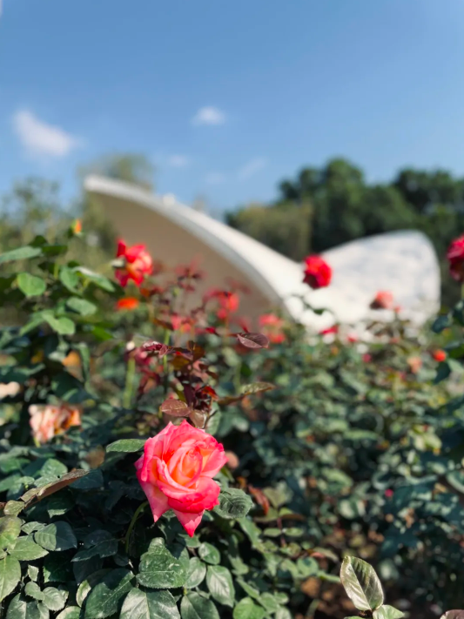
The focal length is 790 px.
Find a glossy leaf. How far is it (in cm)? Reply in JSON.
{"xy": [361, 583], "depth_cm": 66.4}
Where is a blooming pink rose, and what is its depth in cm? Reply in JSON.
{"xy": [181, 473], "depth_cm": 64.4}
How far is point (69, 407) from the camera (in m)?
0.92
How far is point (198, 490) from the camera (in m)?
0.64
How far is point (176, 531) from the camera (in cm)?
73.4
